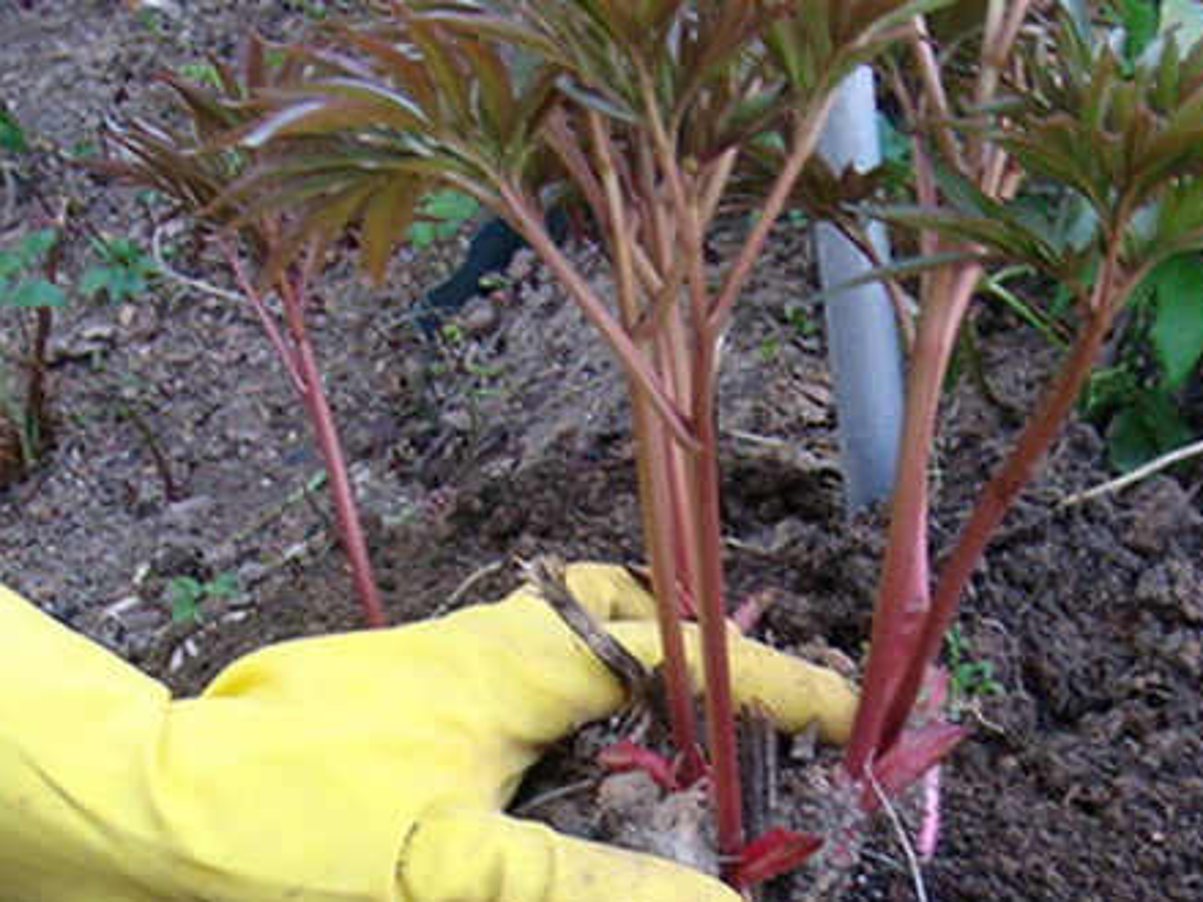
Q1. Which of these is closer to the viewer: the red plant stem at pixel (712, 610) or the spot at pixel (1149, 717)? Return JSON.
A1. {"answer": "red plant stem at pixel (712, 610)"}

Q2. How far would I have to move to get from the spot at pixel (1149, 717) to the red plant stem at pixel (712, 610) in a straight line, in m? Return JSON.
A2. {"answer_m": 0.212}

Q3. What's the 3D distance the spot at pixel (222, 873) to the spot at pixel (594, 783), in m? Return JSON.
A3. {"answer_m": 0.126}

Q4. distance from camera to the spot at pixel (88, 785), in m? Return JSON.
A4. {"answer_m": 0.709}

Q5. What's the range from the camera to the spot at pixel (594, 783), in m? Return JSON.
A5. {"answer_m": 0.802}

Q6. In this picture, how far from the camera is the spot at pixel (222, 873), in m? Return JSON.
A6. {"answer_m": 0.720}

